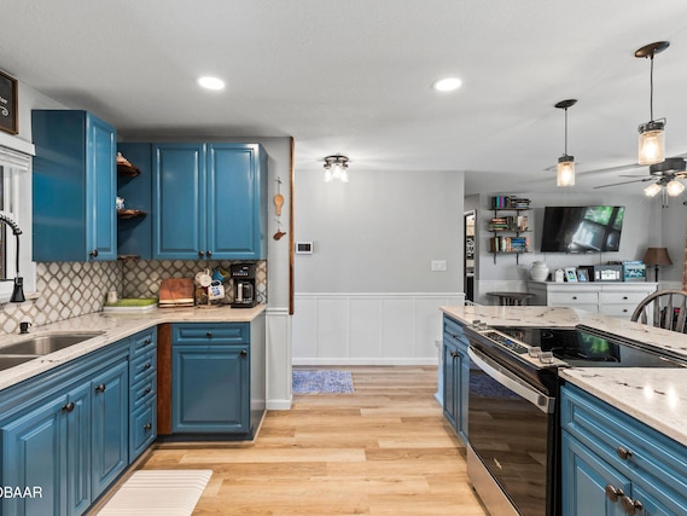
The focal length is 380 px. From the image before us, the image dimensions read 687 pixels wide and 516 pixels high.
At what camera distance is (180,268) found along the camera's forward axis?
341 cm

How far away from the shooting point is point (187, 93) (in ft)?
8.13

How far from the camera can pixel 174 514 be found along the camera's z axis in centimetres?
205

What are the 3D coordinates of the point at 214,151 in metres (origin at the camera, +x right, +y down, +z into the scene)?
(-1.05, -0.86, 3.09)

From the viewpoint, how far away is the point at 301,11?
5.34ft

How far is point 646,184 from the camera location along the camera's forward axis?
19.2 feet

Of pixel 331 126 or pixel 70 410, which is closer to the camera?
pixel 70 410

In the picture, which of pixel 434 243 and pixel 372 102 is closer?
pixel 372 102

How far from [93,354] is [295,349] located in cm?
310

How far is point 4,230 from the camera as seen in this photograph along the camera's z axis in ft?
7.20

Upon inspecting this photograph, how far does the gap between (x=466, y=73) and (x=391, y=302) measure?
10.5ft

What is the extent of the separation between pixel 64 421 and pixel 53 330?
759 mm

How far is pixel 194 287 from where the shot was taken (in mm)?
3389

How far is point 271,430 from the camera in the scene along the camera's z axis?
10.1ft

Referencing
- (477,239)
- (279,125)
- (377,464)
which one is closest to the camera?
(377,464)

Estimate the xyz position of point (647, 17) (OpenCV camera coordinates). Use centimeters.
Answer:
(131, -104, 171)

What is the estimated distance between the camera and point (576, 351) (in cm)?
181

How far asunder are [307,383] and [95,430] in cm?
242

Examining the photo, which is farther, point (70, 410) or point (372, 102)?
point (372, 102)

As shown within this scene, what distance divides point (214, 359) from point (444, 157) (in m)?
3.12

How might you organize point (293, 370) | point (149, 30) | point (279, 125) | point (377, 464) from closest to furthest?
point (149, 30)
point (377, 464)
point (279, 125)
point (293, 370)

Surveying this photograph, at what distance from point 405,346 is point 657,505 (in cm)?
392

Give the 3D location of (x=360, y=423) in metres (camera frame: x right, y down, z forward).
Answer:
(0.14, 1.38, 3.22)
